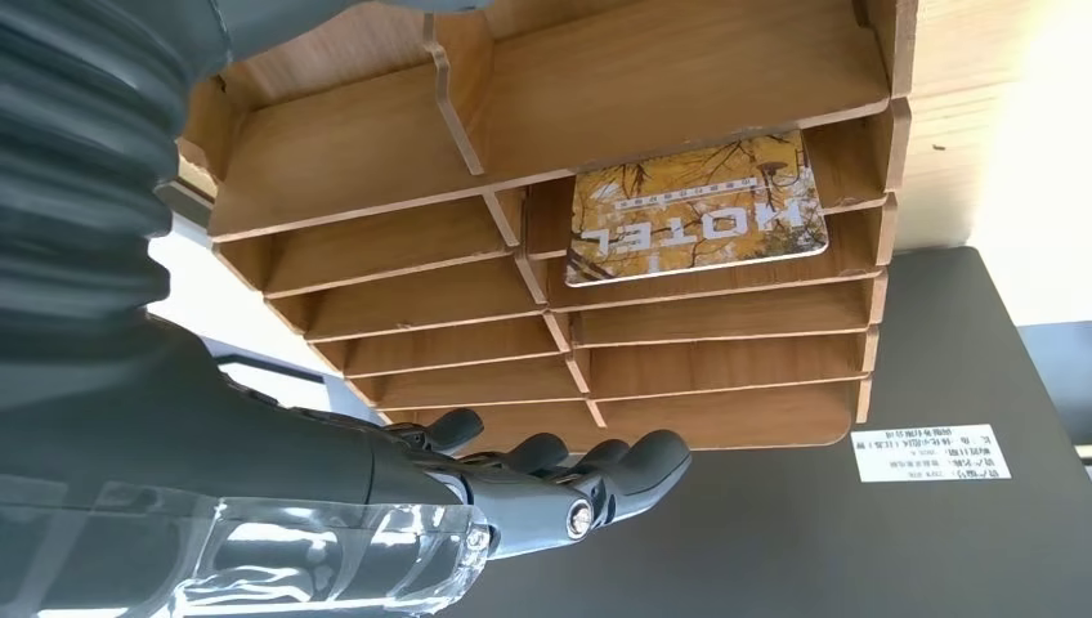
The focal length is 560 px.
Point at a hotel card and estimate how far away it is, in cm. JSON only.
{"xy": [702, 207], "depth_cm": 11.9}
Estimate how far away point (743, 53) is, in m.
0.131
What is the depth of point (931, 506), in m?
0.263
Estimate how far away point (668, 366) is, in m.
0.207
